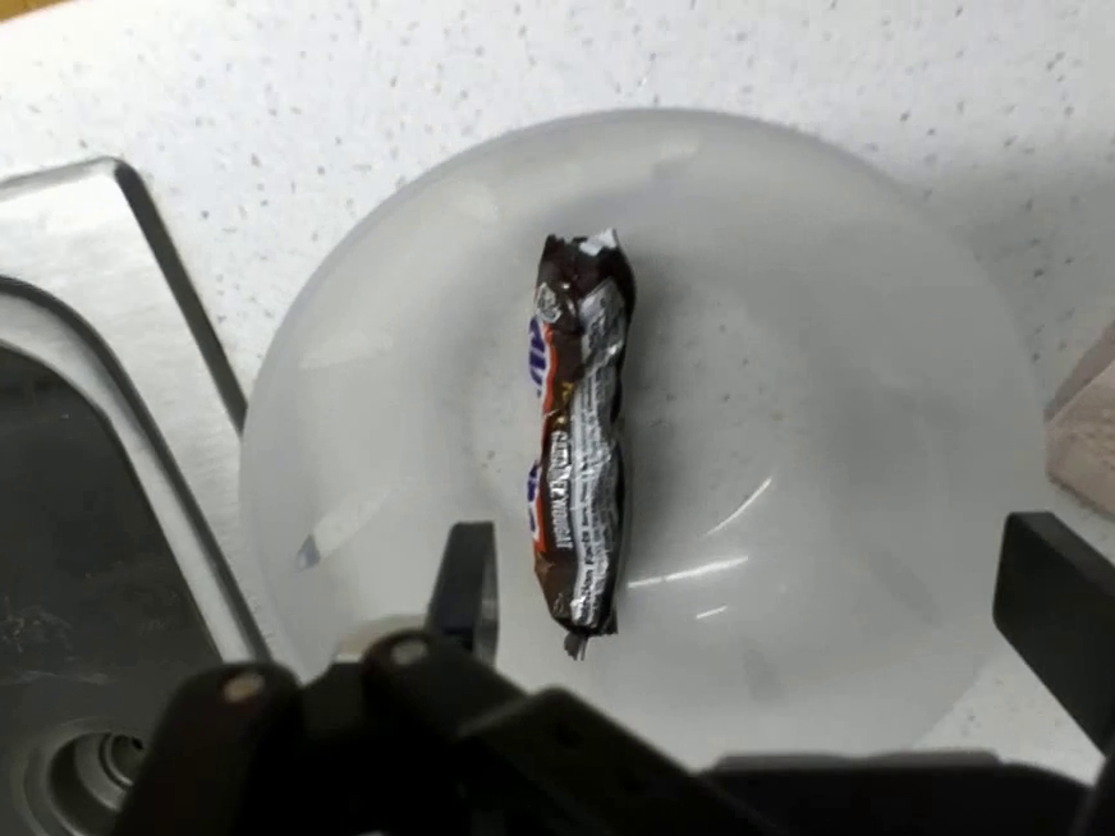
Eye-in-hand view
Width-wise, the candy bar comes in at 26 mm.
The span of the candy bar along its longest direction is 135 mm.
